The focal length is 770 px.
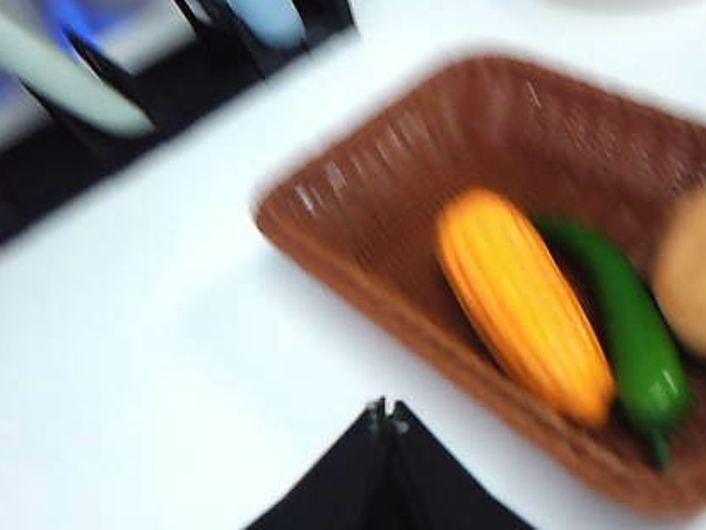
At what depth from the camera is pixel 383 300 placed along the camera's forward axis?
13.90 inches

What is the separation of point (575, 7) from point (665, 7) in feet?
0.220

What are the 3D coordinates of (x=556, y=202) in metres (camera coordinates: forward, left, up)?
(0.448, -0.119, 0.036)

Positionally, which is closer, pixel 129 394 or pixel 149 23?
pixel 129 394

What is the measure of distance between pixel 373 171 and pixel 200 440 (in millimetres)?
185

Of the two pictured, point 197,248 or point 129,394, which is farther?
point 197,248

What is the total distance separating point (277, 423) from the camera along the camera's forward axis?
41.7 centimetres

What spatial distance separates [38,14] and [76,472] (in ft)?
1.653

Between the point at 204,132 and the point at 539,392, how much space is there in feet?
1.259

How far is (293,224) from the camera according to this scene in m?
0.415

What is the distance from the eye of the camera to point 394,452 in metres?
0.109

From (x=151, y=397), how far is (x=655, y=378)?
0.913 feet

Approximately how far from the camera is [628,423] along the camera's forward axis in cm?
34.1

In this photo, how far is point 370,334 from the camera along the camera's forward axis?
17.35 inches

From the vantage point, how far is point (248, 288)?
0.492 m

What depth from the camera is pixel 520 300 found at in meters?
0.346

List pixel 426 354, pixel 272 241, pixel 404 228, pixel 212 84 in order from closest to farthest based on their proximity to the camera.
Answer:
pixel 426 354
pixel 272 241
pixel 404 228
pixel 212 84

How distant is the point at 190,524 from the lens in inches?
15.42

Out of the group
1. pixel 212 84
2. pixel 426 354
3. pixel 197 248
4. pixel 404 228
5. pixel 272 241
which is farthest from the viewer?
pixel 212 84

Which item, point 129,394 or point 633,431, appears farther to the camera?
point 129,394

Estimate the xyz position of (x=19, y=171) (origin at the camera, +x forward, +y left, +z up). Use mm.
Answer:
(616, 257, 72)

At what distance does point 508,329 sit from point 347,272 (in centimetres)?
8.0

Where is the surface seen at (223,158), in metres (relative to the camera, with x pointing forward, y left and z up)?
(0.591, 0.098, 0.081)
